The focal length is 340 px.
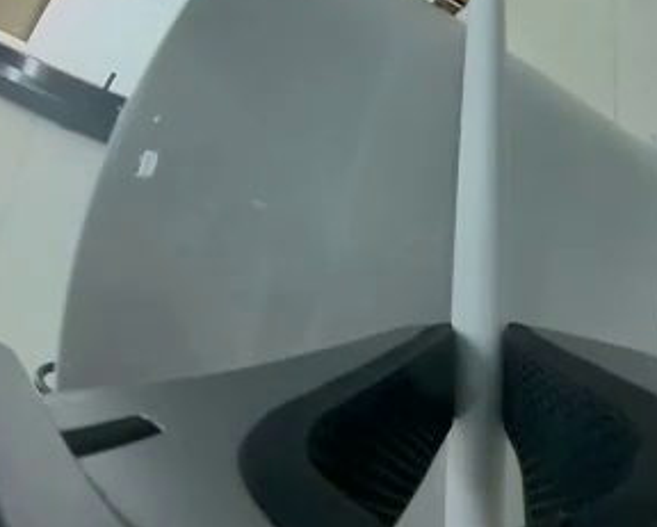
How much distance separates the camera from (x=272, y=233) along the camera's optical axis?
0.221 metres

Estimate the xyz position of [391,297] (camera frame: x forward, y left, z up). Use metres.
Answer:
(0.234, -0.040, -0.023)

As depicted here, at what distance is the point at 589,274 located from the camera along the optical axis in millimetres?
268

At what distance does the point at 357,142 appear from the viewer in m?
0.223

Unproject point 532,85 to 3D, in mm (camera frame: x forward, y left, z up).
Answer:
(251, -182, 163)

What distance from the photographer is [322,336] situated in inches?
9.11

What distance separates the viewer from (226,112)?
0.687ft

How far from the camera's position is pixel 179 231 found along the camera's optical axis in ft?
0.702

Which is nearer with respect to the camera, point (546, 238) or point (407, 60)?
point (407, 60)

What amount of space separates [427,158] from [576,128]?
0.181 meters

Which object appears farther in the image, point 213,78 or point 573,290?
point 573,290

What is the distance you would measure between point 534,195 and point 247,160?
22.6 centimetres

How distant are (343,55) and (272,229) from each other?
0.409ft

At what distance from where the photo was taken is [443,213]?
0.771 feet

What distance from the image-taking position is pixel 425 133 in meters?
0.229

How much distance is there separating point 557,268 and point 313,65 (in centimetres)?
26.0

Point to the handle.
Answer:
(480, 133)
